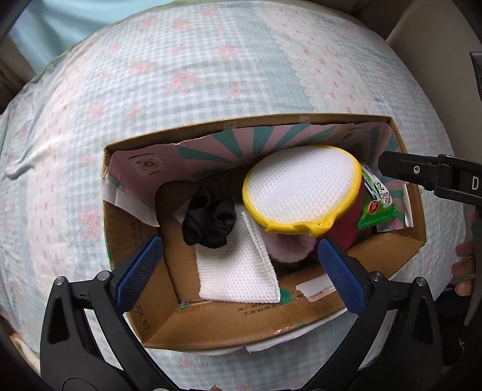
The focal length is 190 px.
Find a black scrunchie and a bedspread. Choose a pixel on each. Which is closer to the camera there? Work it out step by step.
Black scrunchie: at (210, 219), depth ≈ 16.3 cm
Bedspread: at (169, 67), depth ≈ 26.7 cm
Depths: 16.3 < 26.7
Closer: black scrunchie
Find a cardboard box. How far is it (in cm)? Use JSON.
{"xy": [169, 316], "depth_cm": 14.3}
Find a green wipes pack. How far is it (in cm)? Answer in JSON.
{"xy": [379, 209], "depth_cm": 17.2}
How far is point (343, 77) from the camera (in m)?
0.29
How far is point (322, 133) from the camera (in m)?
0.17
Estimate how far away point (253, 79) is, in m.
0.27
